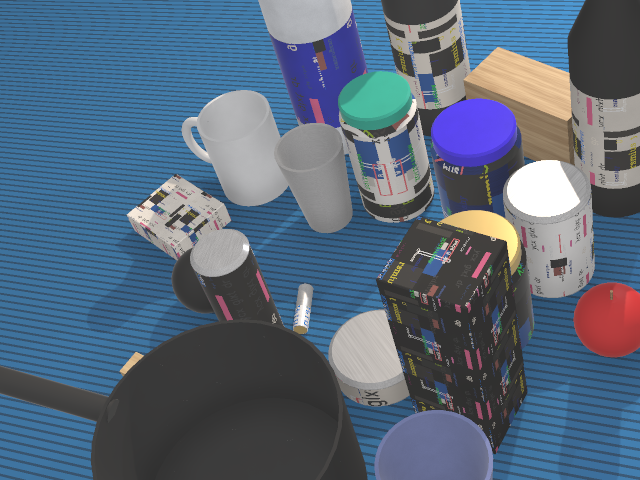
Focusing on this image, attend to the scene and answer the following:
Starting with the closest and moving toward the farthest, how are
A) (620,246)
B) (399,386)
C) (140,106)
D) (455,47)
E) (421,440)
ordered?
(421,440) → (399,386) → (620,246) → (455,47) → (140,106)

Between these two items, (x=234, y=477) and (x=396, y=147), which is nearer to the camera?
(x=234, y=477)

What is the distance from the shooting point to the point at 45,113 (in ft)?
4.249

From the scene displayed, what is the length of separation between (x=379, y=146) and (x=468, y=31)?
0.326 m

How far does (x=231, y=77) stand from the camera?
1.258m

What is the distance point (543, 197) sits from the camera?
2.862 ft

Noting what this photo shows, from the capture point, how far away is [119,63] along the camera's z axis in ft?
4.364

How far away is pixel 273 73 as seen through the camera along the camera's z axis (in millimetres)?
1245

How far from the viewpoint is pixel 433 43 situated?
1.016 m

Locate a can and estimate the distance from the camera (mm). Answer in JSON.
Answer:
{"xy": [233, 277], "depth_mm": 876}

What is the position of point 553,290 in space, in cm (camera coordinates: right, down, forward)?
(20.9, 4.5, 92.4)

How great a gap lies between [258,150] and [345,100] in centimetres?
13.2

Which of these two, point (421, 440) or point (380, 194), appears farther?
point (380, 194)

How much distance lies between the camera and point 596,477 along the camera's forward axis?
816 millimetres

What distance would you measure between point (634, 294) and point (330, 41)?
15.04 inches

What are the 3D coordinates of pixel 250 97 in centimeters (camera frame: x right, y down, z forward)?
(-7.3, -14.9, 108.3)

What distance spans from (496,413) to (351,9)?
436 millimetres

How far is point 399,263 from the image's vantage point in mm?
742
